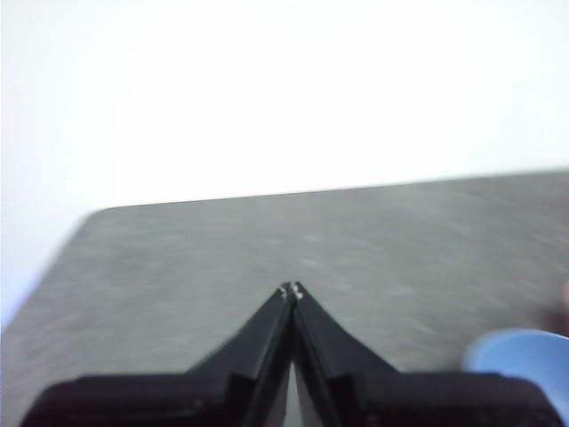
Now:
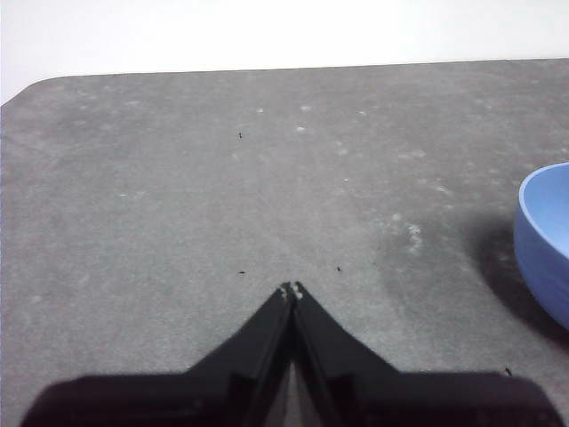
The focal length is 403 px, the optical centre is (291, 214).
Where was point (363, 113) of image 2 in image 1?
[358, 242]
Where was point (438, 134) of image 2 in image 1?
[421, 266]
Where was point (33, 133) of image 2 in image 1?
[91, 273]
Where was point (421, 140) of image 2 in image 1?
[406, 273]
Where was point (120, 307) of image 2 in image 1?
out of view
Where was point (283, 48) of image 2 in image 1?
[291, 176]
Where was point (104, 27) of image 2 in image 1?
[145, 168]
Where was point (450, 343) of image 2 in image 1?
out of view
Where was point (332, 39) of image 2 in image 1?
[332, 168]
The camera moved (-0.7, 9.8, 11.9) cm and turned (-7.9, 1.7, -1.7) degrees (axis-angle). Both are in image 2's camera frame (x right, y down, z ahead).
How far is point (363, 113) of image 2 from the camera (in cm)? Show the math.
Same point in image 1: (358, 242)
Lens distortion: small
With the camera's turn undone = (358, 242) rotated by (7.9, -1.7, 1.7) degrees = (346, 188)
Shift in y = 188 - 113 = 75 px
Pixels from centre = 188 - 214 = -26 px
Depth = (focal length * move down - pixels from centre * move ahead) / shift = (403 * 9.8 - (-26) * 11.9) / 75 = (3949.4 - (-309.4)) / 75 = 4258.8 / 75 = 56.8 cm
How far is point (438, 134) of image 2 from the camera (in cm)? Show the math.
Same point in image 1: (421, 266)
Lens distortion: small
With the camera's turn undone = (421, 266) rotated by (7.9, -1.7, 1.7) degrees = (406, 214)
Shift in y = 214 - 134 = 80 px
Pixels from centre = 214 - 214 = 0 px
Depth = (focal length * move down - pixels from centre * move ahead) / shift = (403 * 9.8 - 0 * 11.9) / 80 = (3949.4 - 0) / 80 = 3949.4 / 80 = 49.4 cm
